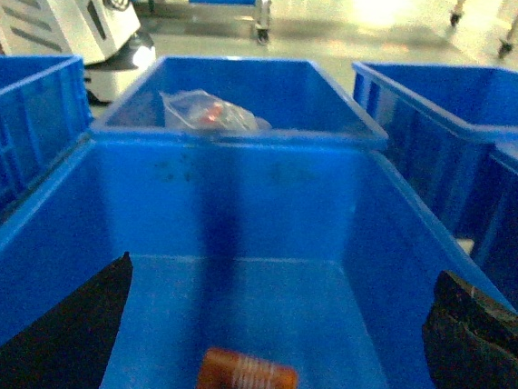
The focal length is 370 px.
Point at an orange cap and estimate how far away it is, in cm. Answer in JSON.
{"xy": [230, 375], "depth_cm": 30.7}
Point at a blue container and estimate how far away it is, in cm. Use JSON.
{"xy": [295, 255], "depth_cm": 45.7}
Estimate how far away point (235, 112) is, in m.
0.635
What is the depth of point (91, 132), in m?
0.404
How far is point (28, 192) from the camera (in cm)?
59.8
